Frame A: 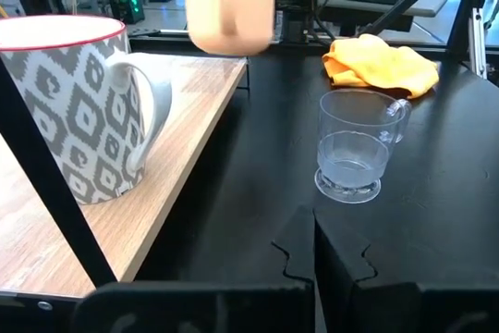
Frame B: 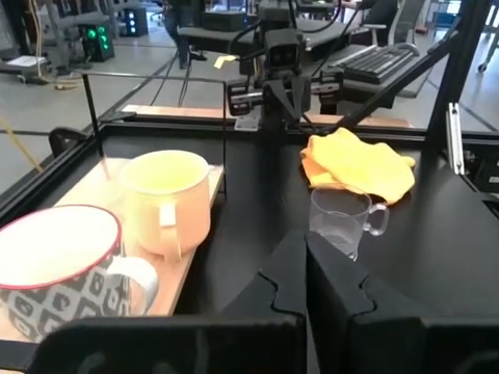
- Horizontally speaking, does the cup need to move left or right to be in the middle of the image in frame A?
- Left
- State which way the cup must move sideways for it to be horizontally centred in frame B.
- Right
